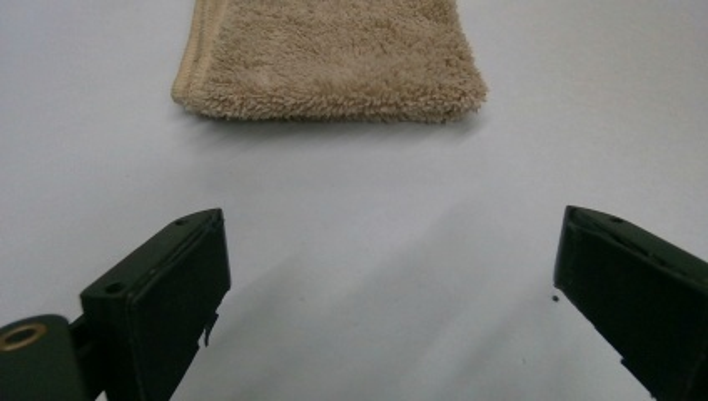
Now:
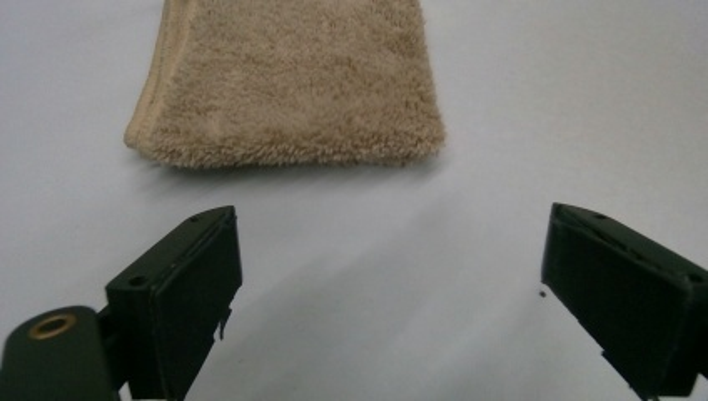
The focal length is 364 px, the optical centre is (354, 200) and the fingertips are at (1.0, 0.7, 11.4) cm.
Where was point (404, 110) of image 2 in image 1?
[446, 67]
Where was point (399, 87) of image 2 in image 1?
[439, 47]
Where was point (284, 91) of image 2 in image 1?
[328, 49]
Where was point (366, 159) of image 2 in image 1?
[411, 112]
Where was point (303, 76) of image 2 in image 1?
[344, 36]
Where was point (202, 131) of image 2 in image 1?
[253, 81]
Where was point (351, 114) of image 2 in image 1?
[397, 68]
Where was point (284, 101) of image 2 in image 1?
[329, 58]
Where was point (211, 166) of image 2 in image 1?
[260, 117]
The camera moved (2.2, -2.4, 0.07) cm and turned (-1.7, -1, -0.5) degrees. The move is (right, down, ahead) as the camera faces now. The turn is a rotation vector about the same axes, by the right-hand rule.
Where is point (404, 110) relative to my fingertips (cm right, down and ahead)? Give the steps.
Same point in image 1: (446, 67)
Lens distortion: small
With the camera's turn undone = (446, 67) rotated by (1.7, 1, 0.5) degrees = (455, 55)
Parallax in y = 55 - 110 = -55 px
Pixels from centre = 55 - 200 = -145 px
Depth = (focal length * move down - pixels from centre * move ahead) / parallax = (364 * (-2.4) - (-145) * 0.07) / (-55) = (-873.6 - (-10.15)) / (-55) = -863.45 / (-55) = 15.7 cm
Right of the camera = (x - centre x) * depth / focal length = (404 - 354) * 15.7 / 364 = 2.2 cm
Down from the camera = (y - centre y) * depth / focal length = (110 - 200) * 15.7 / 364 = -3.9 cm
From the fingertips = (right, down, depth) - fingertips = (2.2, -3.9, 15.7) - (1.0, 0.7, 11.4) = (1.2, -4.6, 4.3) cm
Would the fingertips close on that exact spot? no
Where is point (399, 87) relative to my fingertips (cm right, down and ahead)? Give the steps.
Same point in image 1: (439, 47)
Lens distortion: small
With the camera's turn undone = (439, 47) rotated by (1.7, 1, 0.5) degrees = (448, 34)
Parallax in y = 34 - 87 = -53 px
Pixels from centre = 34 - 200 = -166 px
Depth = (focal length * move down - pixels from centre * move ahead) / parallax = (364 * (-2.4) - (-166) * 0.07) / (-53) = (-873.6 - (-11.62)) / (-53) = -861.98 / (-53) = 16.3 cm
Right of the camera = (x - centre x) * depth / focal length = (399 - 354) * 16.3 / 364 = 2.0 cm
Down from the camera = (y - centre y) * depth / focal length = (87 - 200) * 16.3 / 364 = -5.1 cm
From the fingertips = (right, down, depth) - fingertips = (2.0, -5.1, 16.3) - (1.0, 0.7, 11.4) = (1.0, -5.8, 4.9) cm
Would the fingertips close on that exact spot? no
